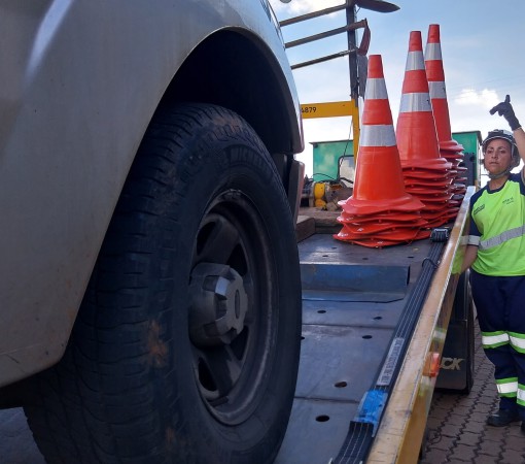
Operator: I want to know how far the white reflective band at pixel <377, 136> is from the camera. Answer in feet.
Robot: 14.2
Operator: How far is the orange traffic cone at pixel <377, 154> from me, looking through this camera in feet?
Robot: 14.1
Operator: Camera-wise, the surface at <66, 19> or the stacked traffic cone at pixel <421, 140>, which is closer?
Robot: surface at <66, 19>
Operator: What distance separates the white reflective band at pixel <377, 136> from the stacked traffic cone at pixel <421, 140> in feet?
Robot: 1.1
